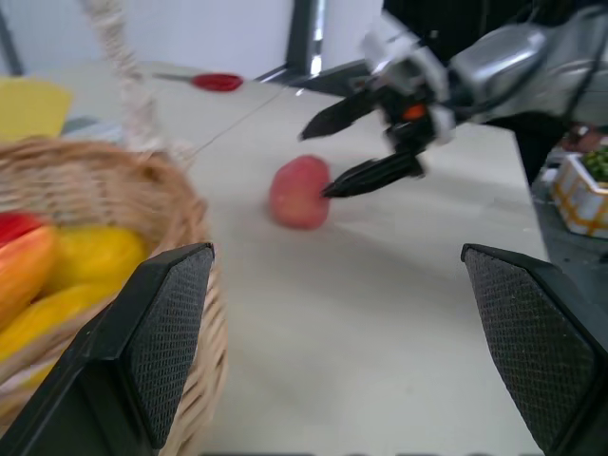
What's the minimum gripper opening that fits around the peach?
4.4 cm
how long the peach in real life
6.4 cm
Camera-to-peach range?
32.3 cm
